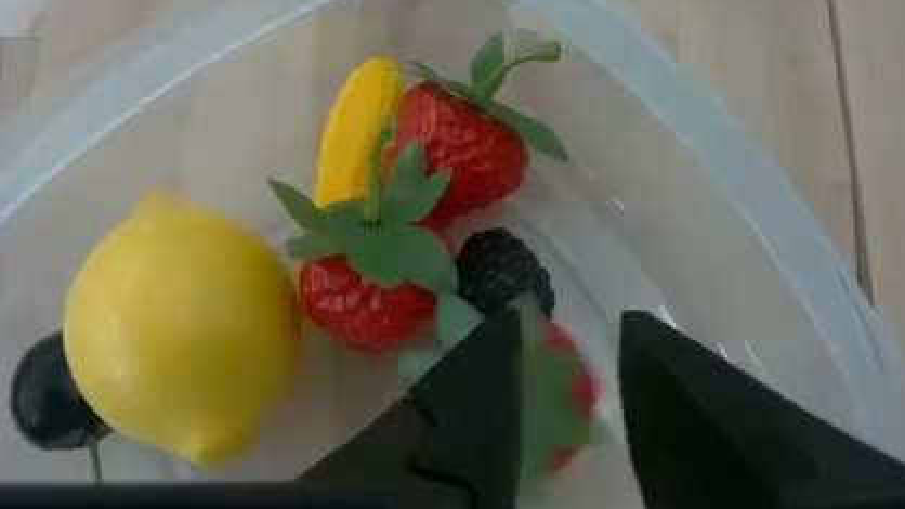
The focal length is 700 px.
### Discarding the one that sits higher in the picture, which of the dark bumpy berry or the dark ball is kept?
the dark ball

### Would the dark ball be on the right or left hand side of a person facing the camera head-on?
right

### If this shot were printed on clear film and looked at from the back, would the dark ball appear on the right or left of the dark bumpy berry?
right

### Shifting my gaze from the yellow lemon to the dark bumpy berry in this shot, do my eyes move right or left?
right

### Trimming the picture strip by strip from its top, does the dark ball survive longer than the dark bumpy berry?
yes

